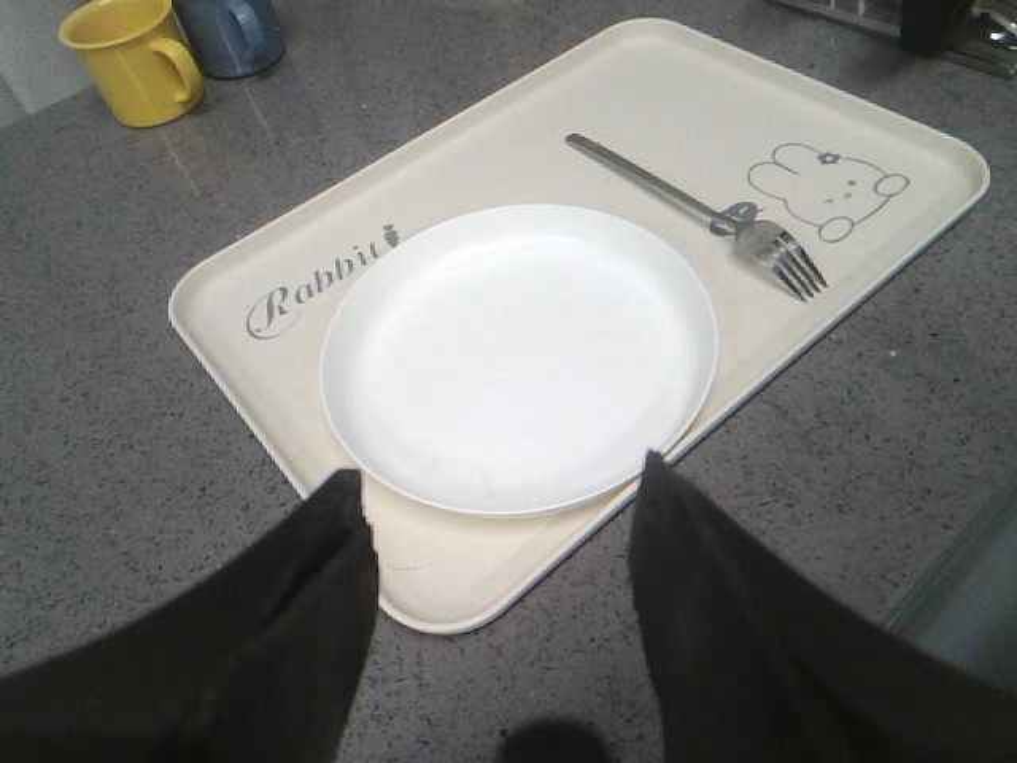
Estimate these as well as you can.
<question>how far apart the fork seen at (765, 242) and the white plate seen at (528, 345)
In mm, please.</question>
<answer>around 126 millimetres</answer>
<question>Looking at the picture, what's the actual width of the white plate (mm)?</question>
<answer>around 182 millimetres</answer>
